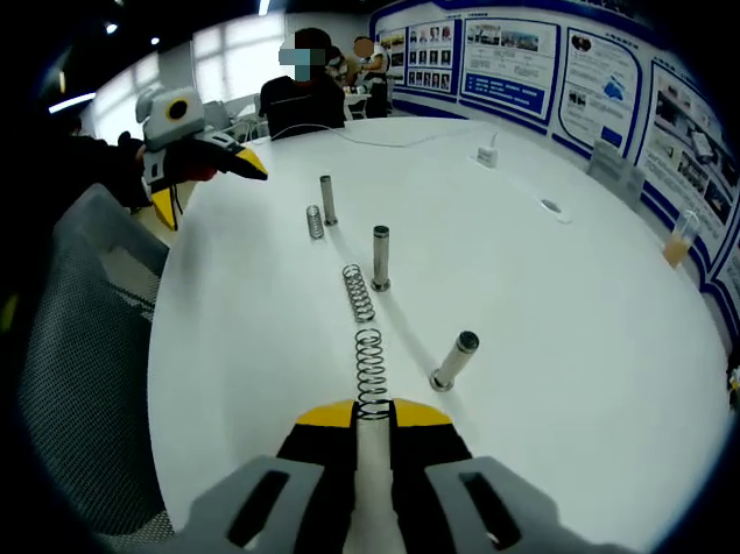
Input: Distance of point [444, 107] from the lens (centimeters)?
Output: That's 241.6 cm.
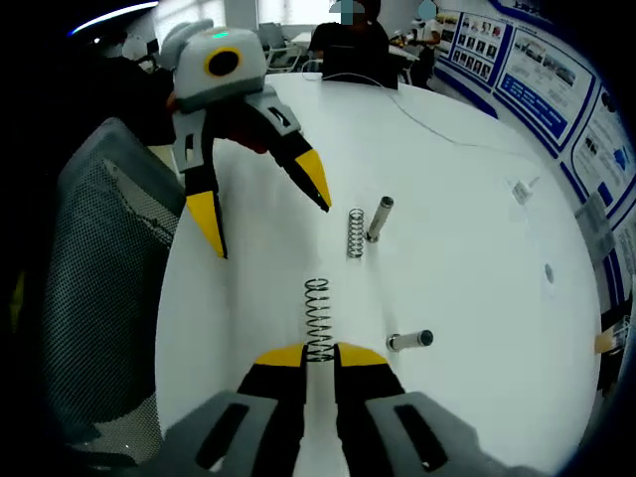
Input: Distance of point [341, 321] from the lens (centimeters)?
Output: That's 17.6 cm.
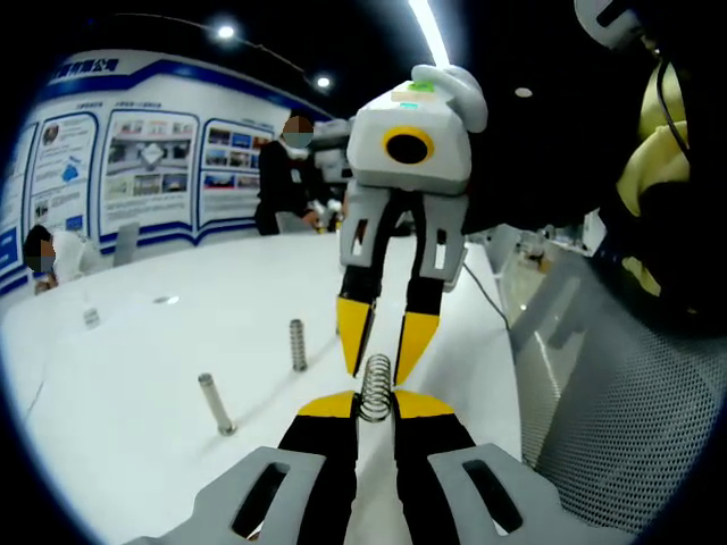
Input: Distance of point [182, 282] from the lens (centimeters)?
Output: That's 46.6 cm.
